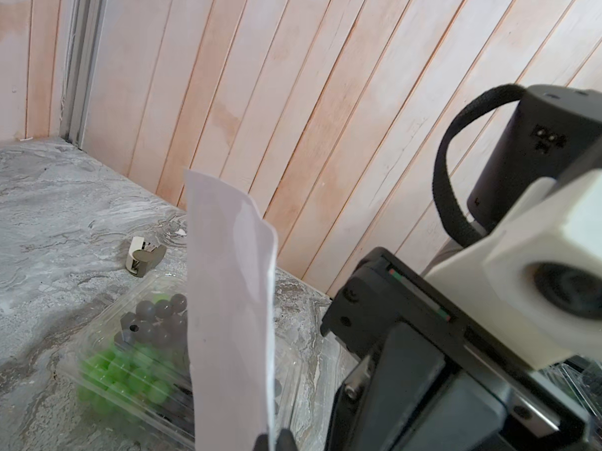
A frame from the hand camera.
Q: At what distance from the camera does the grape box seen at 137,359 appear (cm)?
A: 27.9 cm.
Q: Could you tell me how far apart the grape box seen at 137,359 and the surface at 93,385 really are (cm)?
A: 3.8 cm.
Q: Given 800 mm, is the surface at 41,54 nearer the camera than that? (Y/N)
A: Y.
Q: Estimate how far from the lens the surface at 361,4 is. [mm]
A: 595 mm.
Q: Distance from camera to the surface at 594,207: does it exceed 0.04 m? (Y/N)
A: Y.
